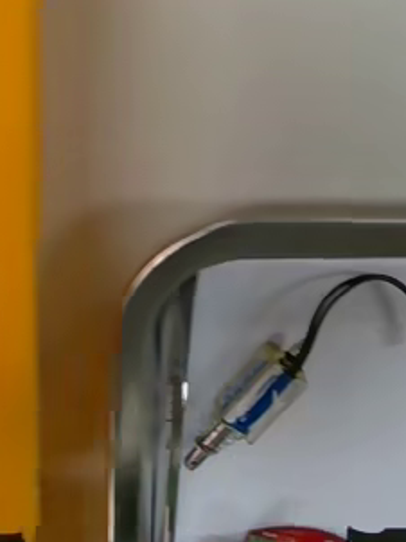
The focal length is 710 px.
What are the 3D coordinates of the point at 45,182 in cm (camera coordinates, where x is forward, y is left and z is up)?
(21.0, 4.7, 2.7)

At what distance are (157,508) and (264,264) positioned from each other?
9.8 centimetres

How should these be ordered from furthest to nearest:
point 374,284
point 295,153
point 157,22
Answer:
point 374,284, point 295,153, point 157,22

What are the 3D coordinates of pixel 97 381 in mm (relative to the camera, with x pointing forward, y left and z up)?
(238, 35, -37)

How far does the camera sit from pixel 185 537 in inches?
10.60

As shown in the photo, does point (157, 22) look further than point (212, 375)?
No

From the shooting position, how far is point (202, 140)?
213mm

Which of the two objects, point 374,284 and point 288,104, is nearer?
point 288,104

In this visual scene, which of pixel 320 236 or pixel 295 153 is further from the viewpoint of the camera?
pixel 295 153

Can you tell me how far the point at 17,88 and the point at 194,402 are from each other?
0.142 m

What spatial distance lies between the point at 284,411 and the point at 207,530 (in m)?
0.056

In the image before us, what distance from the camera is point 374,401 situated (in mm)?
260

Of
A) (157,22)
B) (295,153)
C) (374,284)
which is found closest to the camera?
(157,22)

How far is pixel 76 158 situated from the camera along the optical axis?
0.208 meters

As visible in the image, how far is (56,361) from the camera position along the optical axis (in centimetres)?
23.3

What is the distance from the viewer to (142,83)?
0.666ft

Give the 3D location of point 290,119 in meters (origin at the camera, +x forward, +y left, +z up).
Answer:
(0.215, -0.027, 0.047)

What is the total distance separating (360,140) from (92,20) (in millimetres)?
90

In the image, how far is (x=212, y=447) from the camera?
0.250 meters

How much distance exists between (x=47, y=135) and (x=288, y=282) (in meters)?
0.091

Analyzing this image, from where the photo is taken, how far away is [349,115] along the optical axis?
0.714 ft

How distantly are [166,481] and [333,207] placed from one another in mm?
113

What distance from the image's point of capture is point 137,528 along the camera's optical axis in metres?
0.228
